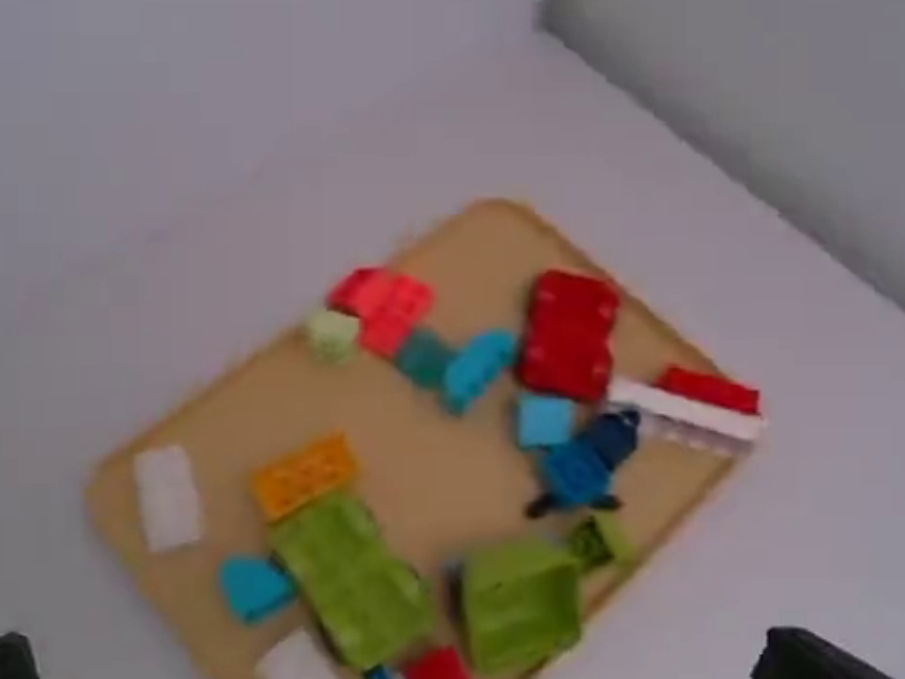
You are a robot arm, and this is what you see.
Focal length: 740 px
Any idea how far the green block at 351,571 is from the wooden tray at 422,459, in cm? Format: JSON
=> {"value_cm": 9.3}
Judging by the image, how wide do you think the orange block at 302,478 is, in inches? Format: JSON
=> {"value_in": 1.2}
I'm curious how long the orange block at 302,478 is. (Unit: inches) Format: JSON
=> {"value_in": 2.5}
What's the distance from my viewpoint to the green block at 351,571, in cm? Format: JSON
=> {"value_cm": 42.0}
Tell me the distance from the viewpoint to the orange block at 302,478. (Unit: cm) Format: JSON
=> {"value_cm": 44.3}
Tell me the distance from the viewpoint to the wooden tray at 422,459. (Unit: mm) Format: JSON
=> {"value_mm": 478}
